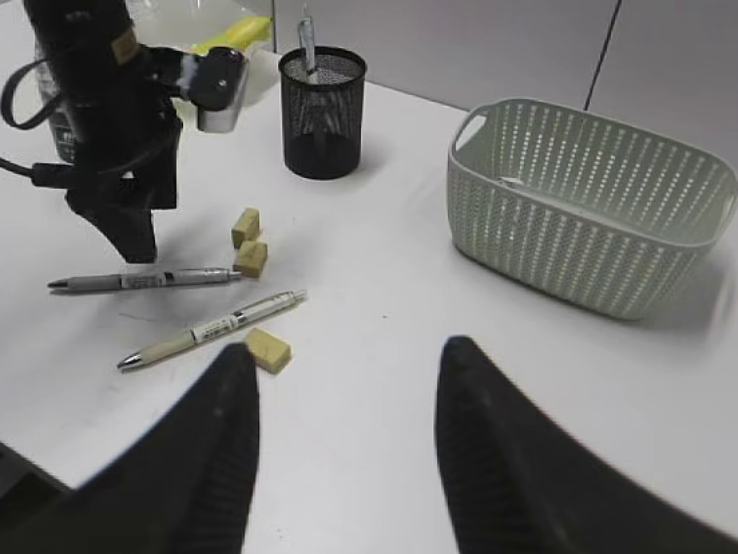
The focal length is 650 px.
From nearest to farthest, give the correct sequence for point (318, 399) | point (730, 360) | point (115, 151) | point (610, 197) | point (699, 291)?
point (115, 151)
point (318, 399)
point (730, 360)
point (699, 291)
point (610, 197)

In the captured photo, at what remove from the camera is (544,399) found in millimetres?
454

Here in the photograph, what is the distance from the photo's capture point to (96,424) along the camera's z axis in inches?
16.56

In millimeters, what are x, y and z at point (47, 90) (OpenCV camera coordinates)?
(-269, -156, 543)

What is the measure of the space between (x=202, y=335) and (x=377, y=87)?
435 mm

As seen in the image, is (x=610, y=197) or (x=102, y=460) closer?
(x=102, y=460)

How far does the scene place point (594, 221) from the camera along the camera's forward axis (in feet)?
1.487

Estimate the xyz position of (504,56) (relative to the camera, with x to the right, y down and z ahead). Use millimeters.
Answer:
(145, -235, 698)

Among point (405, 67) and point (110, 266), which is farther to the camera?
point (405, 67)

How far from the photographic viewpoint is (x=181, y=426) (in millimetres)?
88

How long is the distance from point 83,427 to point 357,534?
0.609ft

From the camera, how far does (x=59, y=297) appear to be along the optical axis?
498 mm

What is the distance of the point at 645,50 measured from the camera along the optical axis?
62.7 cm

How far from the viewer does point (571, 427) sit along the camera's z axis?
439 millimetres

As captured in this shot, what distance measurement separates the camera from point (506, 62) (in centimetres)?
70.1

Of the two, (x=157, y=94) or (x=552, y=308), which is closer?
(x=157, y=94)

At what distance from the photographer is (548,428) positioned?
89 mm

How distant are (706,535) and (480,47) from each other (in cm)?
70.1

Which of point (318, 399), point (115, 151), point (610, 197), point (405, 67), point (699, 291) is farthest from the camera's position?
point (405, 67)

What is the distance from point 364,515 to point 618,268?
246 millimetres

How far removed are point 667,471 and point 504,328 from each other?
0.466 ft

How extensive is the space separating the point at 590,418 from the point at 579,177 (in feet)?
0.807

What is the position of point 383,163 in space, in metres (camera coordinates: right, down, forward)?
(0.014, -0.115, 0.661)
